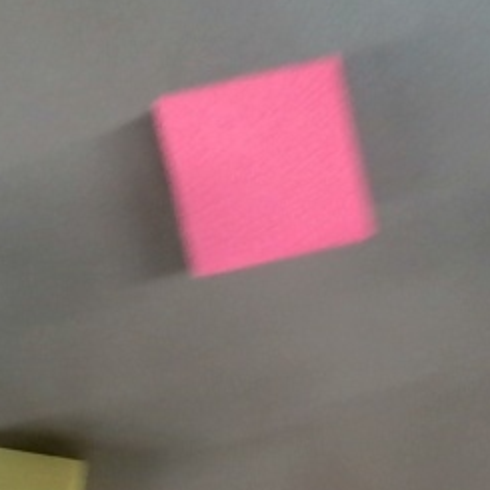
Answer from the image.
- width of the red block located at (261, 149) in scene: 6 cm
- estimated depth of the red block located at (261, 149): 25 cm
